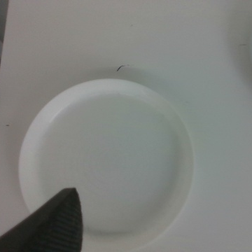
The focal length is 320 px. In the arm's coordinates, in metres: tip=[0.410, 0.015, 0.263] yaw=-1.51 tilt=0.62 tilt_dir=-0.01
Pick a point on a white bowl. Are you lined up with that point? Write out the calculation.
White bowl: at (107, 155)
Going straight down, the gripper lands at: (167, 203)
Error right in the picture ≈ -0.066 m
Error up in the picture ≈ 0.055 m
Picture right, in the arm's axes = (cos(yaw), sin(yaw)) = (cos(-1.51), sin(-1.51)) = (0.061, -0.998)
Picture up, in the arm's axes = (-sin(yaw), cos(yaw)) = (0.998, 0.061)
Move = error right · picture right + error up · picture up = -0.066 · (0.061, -0.998) + 0.055 · (0.998, 0.061) = (0.051, 0.069) m
Goal = tip + move = (0.410, 0.015) + (0.051, 0.069) = (0.461, 0.084) m
Length of the move = √(0.051² + 0.069²) = 0.086 m
Lined up (within 0.02 m)? 0.086 ≥ 0.02, so no
